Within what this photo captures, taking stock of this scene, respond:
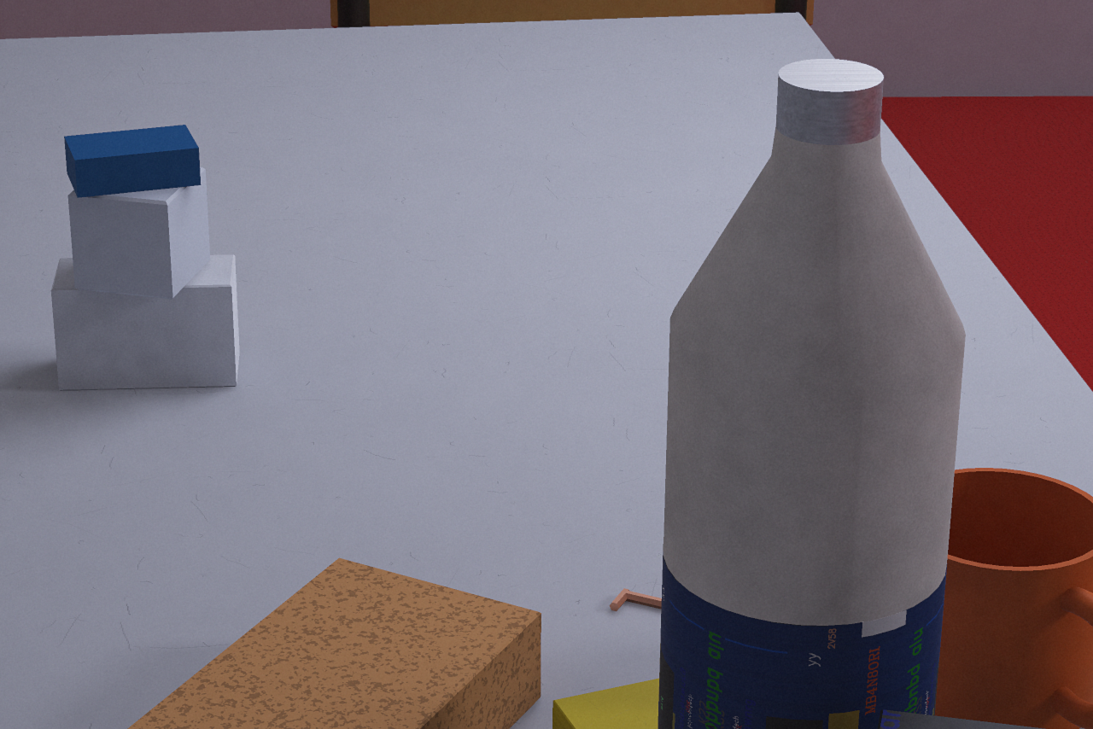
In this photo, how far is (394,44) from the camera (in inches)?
70.05

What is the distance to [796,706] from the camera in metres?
0.77

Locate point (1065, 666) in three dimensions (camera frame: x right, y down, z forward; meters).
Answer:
(0.197, 0.115, 0.968)

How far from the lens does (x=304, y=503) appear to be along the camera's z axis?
1.16 m

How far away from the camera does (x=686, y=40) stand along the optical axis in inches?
70.58

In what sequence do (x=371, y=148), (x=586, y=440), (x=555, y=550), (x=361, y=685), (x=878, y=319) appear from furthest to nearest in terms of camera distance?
1. (x=371, y=148)
2. (x=586, y=440)
3. (x=555, y=550)
4. (x=361, y=685)
5. (x=878, y=319)

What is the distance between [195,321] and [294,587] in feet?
0.70

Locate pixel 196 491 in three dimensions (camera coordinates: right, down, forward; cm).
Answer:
(-16.0, 5.8, 116.5)

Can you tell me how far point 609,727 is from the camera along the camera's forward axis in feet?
2.92

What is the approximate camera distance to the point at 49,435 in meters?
1.22

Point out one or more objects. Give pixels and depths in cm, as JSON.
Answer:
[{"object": "cube", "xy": [140, 240], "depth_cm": 121.7}, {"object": "block", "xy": [148, 333], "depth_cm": 125.2}]

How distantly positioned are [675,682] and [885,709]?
0.216 feet

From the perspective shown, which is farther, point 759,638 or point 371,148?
point 371,148

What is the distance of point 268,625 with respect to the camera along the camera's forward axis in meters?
0.98

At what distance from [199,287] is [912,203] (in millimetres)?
469

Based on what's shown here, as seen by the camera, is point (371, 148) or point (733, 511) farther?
point (371, 148)

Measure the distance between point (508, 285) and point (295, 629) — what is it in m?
0.44

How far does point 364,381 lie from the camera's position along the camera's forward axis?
1.27m
